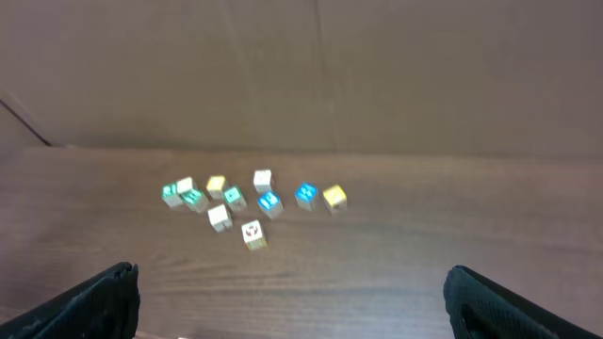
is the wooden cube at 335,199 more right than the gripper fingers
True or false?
true

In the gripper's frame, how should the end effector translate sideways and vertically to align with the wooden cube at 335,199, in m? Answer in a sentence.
To line the gripper up with the wooden cube at 335,199 in its own frame, it should move 0.058 m to the right and 0.184 m down.

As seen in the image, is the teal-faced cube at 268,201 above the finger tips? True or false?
True.

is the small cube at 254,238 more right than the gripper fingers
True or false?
false

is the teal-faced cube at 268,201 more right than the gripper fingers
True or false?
false

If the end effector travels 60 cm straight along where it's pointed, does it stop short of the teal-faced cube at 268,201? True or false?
false

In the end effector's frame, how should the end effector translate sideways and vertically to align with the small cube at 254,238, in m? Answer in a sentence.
Aligning the claw with the small cube at 254,238 in the gripper's frame takes 0.072 m to the left and 0.234 m down.

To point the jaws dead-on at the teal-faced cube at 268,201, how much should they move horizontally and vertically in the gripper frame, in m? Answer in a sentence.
The in-plane displacement from the gripper axis to the teal-faced cube at 268,201 amounts to 0.054 m to the left and 0.200 m down.

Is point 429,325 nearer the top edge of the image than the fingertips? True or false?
False.

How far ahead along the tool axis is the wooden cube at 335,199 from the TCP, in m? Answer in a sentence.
Measured along the approach axis, the fingertips are short of the wooden cube at 335,199 by 0.366 m.

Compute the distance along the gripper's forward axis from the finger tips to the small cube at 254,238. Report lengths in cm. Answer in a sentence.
Only counting the approach direction, the small cube at 254,238 is forward of the fingertip plane by 32.5 cm.

